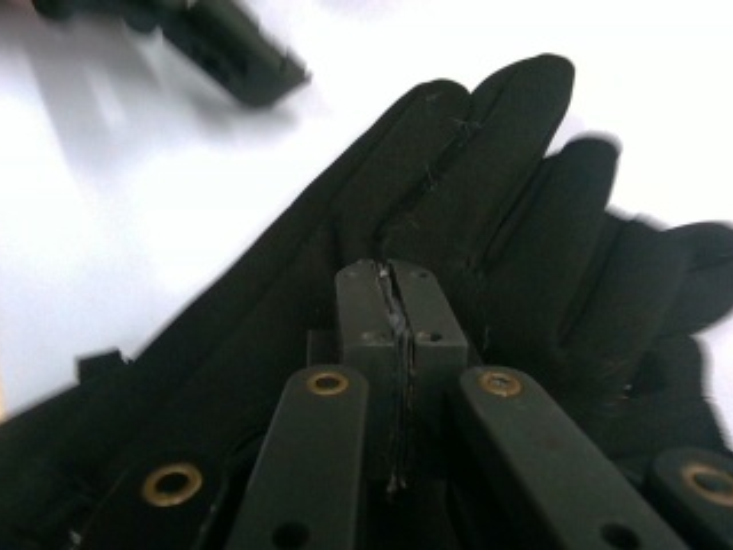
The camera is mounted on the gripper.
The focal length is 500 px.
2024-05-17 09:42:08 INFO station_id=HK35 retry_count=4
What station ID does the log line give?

HK35

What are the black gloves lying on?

A white surface.

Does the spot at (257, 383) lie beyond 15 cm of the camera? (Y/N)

N

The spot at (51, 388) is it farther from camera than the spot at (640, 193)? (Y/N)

N

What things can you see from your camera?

I can see my dark gripper jaws, black gloves, a blurry dark mechanical part at the top left and a white surface.

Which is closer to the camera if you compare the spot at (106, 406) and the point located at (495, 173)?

The spot at (106, 406)

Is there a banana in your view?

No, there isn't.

